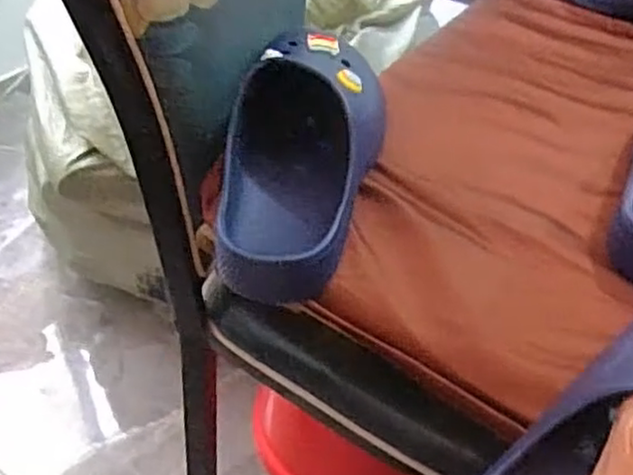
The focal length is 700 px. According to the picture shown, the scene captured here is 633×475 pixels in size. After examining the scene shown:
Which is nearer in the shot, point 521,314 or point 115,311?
point 521,314

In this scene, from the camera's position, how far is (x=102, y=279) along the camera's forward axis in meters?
1.187

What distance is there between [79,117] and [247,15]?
46.4cm

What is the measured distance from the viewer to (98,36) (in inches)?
19.92

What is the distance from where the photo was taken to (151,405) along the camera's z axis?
1.135 metres

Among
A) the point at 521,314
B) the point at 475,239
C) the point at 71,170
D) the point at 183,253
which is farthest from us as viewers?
the point at 71,170

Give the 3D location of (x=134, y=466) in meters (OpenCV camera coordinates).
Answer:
(-0.260, 0.328, 1.005)

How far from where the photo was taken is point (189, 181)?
612 millimetres

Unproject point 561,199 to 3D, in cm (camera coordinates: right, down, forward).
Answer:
(20.5, -3.2, 58.4)

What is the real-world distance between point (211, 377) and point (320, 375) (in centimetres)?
19.4

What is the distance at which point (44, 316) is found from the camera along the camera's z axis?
1251 mm

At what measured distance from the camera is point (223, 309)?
0.700m

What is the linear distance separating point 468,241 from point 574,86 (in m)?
0.285

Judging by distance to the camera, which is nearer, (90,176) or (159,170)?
(159,170)

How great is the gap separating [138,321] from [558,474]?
3.290ft

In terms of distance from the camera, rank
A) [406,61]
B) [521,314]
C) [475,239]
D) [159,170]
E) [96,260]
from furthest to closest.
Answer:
[96,260] > [406,61] > [159,170] > [475,239] > [521,314]

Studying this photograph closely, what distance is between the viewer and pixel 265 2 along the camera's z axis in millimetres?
648

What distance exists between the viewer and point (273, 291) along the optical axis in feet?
1.597

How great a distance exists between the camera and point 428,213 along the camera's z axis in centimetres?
55.2

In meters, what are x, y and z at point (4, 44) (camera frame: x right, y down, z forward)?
(-0.783, -0.483, 1.763)

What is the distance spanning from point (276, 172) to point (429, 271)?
0.478 ft

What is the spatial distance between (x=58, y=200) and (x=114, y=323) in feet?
0.892

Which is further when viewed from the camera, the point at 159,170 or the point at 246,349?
the point at 246,349
